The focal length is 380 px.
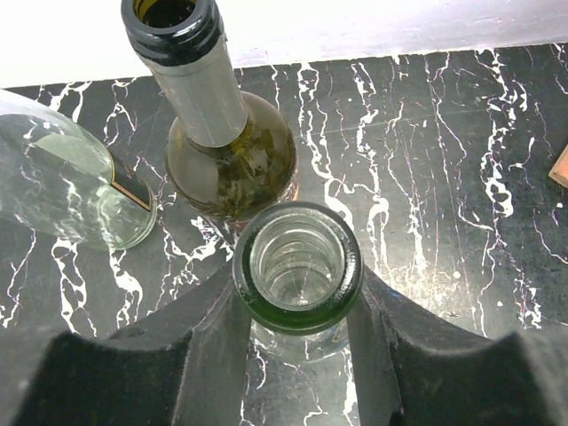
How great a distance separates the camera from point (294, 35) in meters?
0.402

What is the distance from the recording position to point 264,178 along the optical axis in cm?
20.2

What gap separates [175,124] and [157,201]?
223 millimetres

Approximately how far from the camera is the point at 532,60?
427 mm

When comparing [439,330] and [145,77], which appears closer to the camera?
[439,330]

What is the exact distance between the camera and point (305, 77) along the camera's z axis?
43.5 cm

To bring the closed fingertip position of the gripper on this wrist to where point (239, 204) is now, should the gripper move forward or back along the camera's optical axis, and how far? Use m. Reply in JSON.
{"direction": "forward", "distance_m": 0.058}

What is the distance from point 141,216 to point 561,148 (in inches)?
17.31

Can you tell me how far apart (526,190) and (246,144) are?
0.341 meters

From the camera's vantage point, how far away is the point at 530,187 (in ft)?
1.276

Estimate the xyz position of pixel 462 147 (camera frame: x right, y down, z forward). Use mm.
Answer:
(194, -70, 404)

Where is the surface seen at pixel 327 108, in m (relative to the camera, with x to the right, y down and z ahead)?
(0.049, -0.115, 0.423)

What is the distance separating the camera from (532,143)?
0.401m

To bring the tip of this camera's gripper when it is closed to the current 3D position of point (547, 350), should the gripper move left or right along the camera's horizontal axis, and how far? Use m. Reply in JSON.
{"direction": "right", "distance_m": 0.017}

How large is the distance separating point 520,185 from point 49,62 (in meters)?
0.516

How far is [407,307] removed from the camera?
90 millimetres

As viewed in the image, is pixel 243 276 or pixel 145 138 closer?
pixel 243 276

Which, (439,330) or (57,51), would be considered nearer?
(439,330)

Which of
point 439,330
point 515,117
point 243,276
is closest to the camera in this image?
point 439,330

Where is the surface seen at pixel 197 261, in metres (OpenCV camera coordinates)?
(-0.085, 0.048, 0.386)

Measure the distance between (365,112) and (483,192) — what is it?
15.2 centimetres

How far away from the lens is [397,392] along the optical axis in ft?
0.218

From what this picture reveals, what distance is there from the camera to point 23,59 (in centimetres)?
41.3

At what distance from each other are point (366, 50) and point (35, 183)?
1.149 ft

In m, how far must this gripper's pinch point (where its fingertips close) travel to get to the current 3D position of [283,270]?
0.035

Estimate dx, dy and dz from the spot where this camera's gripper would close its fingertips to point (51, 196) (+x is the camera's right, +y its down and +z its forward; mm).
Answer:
(-162, -30, 116)

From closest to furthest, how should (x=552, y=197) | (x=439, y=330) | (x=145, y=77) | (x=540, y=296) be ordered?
(x=439, y=330) < (x=540, y=296) < (x=552, y=197) < (x=145, y=77)
